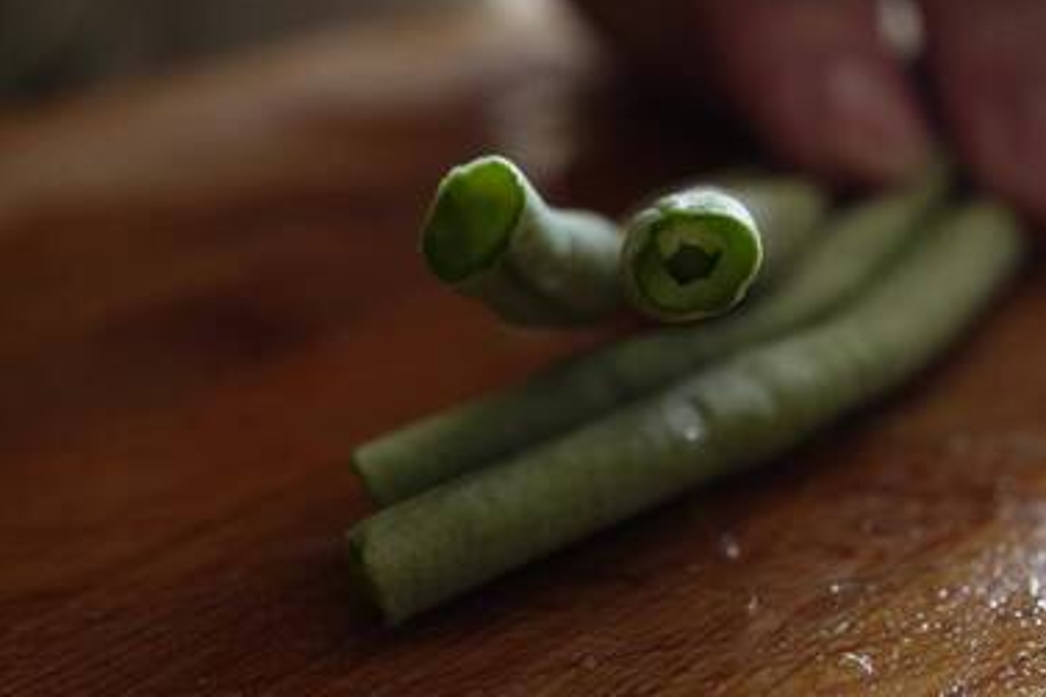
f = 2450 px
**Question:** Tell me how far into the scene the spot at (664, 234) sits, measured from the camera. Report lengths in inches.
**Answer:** Approximately 6.7 in.

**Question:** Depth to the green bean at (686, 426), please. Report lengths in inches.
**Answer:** Approximately 7.6 in.

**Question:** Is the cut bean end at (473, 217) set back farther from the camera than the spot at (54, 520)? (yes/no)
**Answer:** No.

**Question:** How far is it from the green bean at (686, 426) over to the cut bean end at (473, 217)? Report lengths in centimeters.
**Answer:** Approximately 3.0 cm.

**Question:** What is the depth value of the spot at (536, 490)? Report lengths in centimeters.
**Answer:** Approximately 18.3 cm.

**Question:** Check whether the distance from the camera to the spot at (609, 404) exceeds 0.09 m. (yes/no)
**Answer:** Yes.

